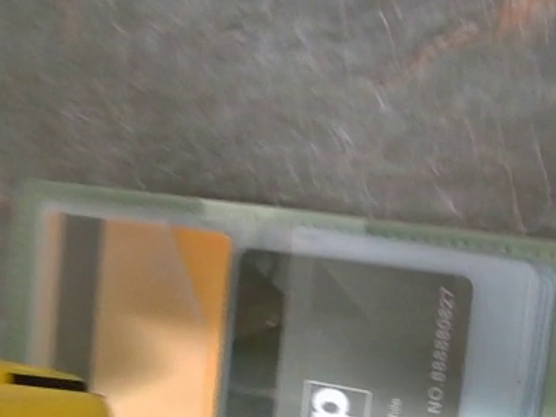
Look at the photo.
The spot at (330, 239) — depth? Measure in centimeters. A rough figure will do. 14cm.
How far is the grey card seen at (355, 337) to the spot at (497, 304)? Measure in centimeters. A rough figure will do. 3cm.
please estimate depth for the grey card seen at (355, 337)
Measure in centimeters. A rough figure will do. 13cm.
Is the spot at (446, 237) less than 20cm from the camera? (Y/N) Y.
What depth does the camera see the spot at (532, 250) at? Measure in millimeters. 123mm.
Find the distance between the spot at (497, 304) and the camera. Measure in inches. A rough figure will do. 5in.
